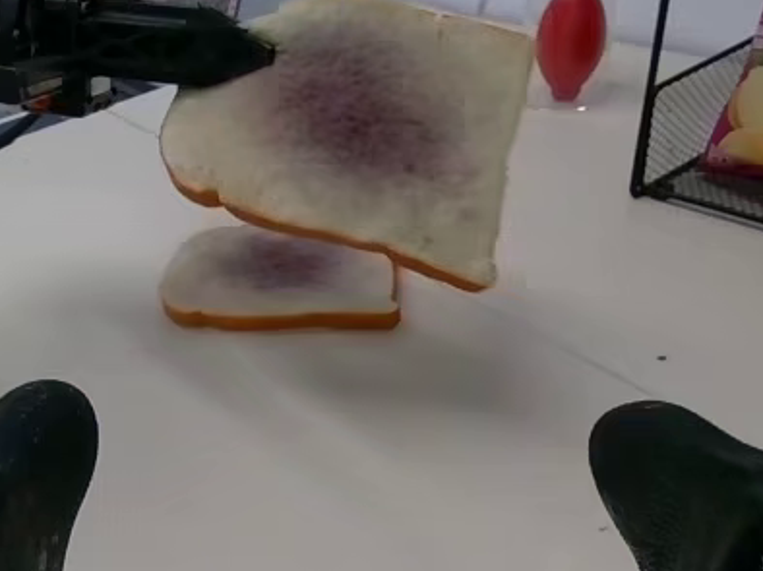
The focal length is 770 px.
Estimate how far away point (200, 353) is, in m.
0.396
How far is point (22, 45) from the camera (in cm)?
30.1
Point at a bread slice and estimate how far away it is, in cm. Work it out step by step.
Pixel: (370, 140)
Edges: (319, 236), (390, 1)
Size in pixels = sqrt((390 - 319)^2 + (236 - 1)^2) = 245 px
Physical size ≈ 10.0 cm
Depth = focal length * physical size / size in pixels = 770 * 10.0 / 245 = 31.4 cm
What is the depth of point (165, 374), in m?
0.386
